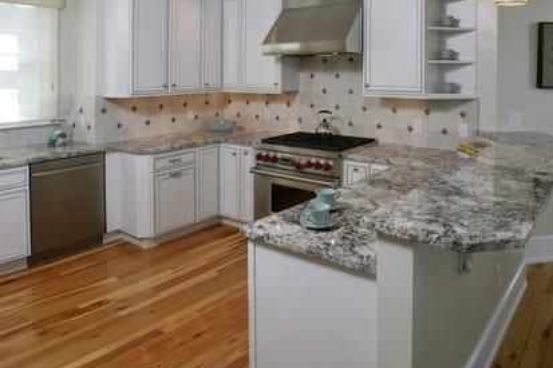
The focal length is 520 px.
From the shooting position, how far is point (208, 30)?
5.10 metres

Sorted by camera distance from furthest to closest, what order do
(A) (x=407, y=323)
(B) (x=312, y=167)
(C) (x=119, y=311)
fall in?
(B) (x=312, y=167), (C) (x=119, y=311), (A) (x=407, y=323)

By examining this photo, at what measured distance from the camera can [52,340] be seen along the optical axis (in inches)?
122

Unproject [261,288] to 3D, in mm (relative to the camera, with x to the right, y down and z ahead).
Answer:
(-58, 429, 2173)

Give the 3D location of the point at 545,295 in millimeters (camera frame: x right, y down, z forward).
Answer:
(1859, 768, 3486)

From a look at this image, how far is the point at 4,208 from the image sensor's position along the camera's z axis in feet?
13.1

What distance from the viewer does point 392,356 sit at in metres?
1.73

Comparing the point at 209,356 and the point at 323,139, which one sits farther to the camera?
the point at 323,139

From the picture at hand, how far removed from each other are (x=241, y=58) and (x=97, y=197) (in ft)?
6.14

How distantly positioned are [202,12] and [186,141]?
128cm

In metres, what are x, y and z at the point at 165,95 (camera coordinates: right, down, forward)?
(-1.06, -0.86, 5.04)

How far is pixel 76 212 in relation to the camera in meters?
4.46

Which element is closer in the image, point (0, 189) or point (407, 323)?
point (407, 323)

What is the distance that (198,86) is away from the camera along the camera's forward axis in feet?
16.7

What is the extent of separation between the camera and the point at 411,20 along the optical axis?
3797 mm

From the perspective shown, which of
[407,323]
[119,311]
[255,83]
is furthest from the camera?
[255,83]

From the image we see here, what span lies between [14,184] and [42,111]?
1.00 m

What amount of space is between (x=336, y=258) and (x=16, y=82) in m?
3.83

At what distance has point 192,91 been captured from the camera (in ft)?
16.6

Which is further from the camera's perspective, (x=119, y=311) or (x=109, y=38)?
(x=109, y=38)

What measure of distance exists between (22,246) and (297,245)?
2973mm

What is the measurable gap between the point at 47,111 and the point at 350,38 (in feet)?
9.21

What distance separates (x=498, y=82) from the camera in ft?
12.5
